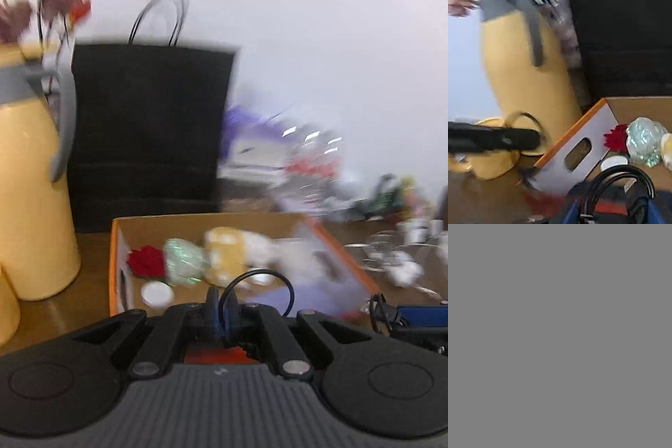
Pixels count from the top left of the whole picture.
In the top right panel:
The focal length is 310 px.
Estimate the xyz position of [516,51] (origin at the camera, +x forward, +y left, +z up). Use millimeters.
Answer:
(484, 70, 95)

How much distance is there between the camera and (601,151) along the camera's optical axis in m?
0.483

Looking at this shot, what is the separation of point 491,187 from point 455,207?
0.075 metres

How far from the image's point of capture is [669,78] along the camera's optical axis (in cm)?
49.7

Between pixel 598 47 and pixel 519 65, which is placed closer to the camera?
pixel 519 65

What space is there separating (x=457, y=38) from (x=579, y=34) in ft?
2.234

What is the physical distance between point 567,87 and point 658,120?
0.170 meters

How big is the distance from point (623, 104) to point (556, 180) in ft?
0.567

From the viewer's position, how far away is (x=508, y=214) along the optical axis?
1.445 feet

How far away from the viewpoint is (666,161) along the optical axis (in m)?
0.373

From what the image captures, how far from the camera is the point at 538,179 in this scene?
15.32 inches

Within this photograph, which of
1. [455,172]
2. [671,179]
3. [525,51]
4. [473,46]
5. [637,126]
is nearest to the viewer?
[671,179]

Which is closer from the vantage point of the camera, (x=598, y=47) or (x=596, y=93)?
(x=598, y=47)

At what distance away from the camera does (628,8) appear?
48.8 centimetres

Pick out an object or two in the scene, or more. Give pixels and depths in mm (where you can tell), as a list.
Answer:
- open cardboard box (570, 148): 441 mm
- coiled black cable (616, 206)

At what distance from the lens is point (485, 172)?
21.32 inches

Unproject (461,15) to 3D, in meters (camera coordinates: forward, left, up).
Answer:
(0.614, 0.213, 0.204)

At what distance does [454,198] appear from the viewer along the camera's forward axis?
533 mm
